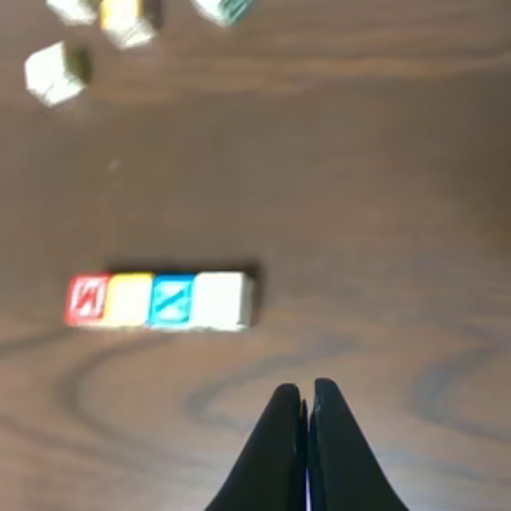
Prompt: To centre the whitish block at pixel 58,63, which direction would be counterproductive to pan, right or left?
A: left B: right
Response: B: right

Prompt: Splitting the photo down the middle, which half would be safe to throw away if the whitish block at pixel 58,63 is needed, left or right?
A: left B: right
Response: B: right

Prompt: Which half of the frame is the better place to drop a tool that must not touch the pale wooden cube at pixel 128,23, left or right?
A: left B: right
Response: B: right

